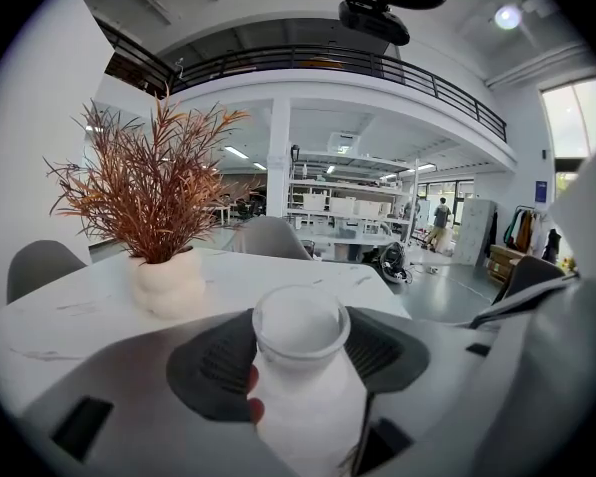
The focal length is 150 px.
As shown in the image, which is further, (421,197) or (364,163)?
(421,197)

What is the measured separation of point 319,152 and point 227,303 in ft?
7.075

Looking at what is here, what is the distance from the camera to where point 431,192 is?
13.997 ft

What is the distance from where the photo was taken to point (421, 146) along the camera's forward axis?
2.711 meters

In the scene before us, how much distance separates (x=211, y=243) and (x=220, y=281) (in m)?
3.204

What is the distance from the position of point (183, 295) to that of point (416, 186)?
8.786ft

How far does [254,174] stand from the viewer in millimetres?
5063

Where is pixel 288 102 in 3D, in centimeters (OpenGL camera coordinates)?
(-13.7, 192.3, -168.6)

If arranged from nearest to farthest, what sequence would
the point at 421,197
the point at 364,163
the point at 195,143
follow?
the point at 195,143
the point at 364,163
the point at 421,197

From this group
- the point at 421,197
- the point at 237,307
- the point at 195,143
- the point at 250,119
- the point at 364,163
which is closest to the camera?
the point at 195,143

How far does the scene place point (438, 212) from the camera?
11.435ft

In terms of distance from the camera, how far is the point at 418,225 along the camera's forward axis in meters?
4.767

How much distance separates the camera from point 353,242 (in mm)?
2141

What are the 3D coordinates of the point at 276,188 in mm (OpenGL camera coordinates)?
(-292, 678, -1969)

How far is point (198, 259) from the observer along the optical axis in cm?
18.3

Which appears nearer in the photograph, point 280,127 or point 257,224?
point 257,224

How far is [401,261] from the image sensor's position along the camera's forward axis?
6.317ft

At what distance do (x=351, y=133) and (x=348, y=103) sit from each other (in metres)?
1.480

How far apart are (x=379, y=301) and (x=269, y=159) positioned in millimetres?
2099

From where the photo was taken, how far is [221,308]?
0.188 meters

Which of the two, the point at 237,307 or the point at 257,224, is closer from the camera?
the point at 237,307

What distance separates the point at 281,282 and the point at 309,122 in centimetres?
345.5

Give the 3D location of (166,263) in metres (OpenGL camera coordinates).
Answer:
(-0.143, -0.028, -0.134)
